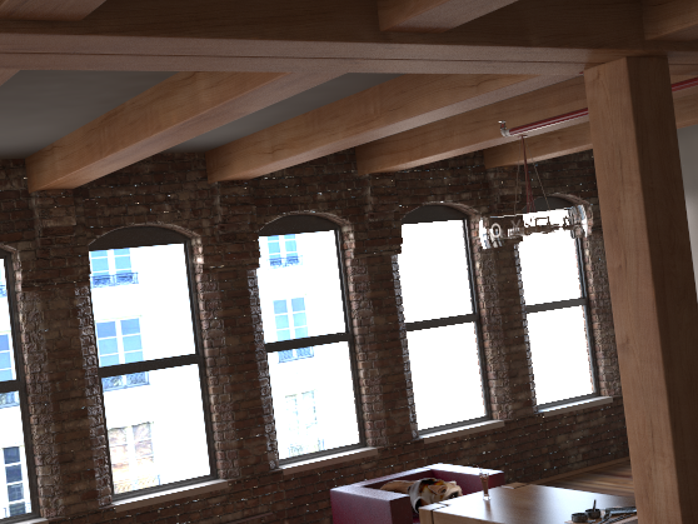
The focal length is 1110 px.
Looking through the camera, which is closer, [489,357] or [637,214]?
[637,214]

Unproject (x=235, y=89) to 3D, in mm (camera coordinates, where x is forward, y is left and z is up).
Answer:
(5366, 544, 833)

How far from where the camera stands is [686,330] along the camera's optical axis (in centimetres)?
523

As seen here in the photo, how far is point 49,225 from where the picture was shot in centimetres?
831

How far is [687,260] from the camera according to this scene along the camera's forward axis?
5266 millimetres

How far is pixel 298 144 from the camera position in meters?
7.87

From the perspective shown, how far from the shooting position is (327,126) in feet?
24.6

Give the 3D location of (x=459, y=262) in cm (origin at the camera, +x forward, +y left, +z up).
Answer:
(1078, -108, 0)

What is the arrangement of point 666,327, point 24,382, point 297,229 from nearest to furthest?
1. point 666,327
2. point 24,382
3. point 297,229

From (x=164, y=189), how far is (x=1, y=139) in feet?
5.78

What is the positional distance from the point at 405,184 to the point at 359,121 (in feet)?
10.2

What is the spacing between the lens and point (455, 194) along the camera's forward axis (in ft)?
34.5

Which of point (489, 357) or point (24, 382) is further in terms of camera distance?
point (489, 357)

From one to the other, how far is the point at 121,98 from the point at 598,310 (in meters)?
6.55

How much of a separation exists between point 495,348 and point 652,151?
5703 mm

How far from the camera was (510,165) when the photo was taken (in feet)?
35.0

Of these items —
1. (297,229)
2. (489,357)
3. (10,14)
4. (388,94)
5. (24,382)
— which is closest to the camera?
(10,14)

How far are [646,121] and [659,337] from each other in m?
1.02

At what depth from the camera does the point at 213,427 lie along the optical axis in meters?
9.25

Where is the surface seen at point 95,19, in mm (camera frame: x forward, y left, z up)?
(3700, 836, 803)

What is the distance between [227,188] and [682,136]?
4.67 m

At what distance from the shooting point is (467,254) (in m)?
10.8

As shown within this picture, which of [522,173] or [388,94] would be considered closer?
[388,94]
